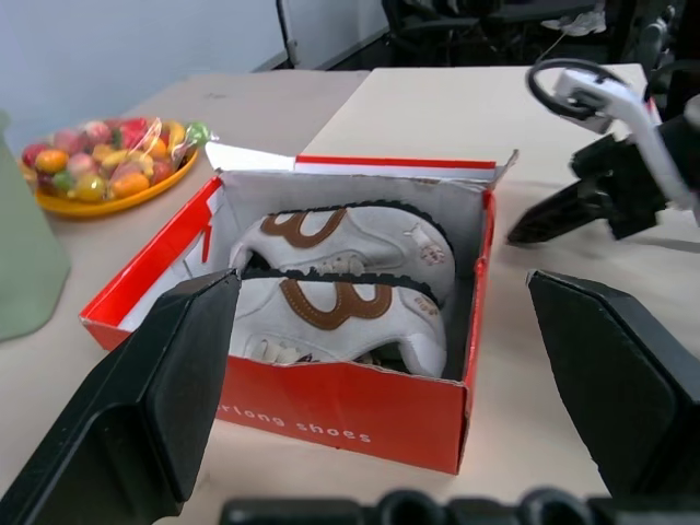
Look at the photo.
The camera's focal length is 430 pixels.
**Question:** how far apart point <252, 490> and point <49, 295>
Give it in centimetres.
**Answer:** approximately 23.9 centimetres

**Question:** Is point <61, 298> or is point <322, 267> the farther one from the camera?
**Answer:** point <61, 298>

**Question:** Let me know whether point <49, 295> is farther from the camera than 45 centimetres. (yes/no)
**Answer:** no

**Question:** What's the length of the vector from point <61, 298> to point <322, 267>? Give it in centimetres.
**Answer:** approximately 24.5 centimetres

**Question:** distance camera point <236, 254>
Give it in centimetres.
**Answer:** approximately 29.2 centimetres

**Question:** So which is further, point <100, 299> or point <576, 398>?
**Answer:** point <100, 299>

